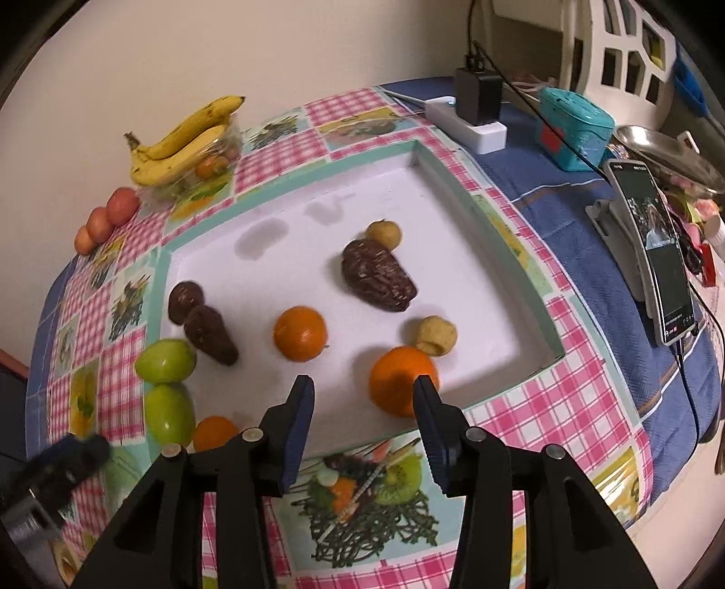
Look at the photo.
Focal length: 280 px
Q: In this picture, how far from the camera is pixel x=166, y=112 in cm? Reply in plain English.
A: Relative to the camera, pixel x=166, y=112 sits at a depth of 31.3 cm.
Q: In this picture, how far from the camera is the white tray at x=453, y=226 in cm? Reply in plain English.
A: Relative to the camera, the white tray at x=453, y=226 sits at a depth of 20.8 cm.
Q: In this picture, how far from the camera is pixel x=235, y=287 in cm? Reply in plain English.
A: Relative to the camera, pixel x=235, y=287 sits at a depth of 22.5 cm.
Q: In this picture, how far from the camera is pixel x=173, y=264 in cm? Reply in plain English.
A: Relative to the camera, pixel x=173, y=264 sits at a depth of 25.3 cm.
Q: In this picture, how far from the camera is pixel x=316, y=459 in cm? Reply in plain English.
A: Relative to the camera, pixel x=316, y=459 sits at a depth of 15.6 cm.
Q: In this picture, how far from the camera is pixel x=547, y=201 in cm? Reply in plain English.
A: Relative to the camera, pixel x=547, y=201 sits at a depth of 20.4 cm.
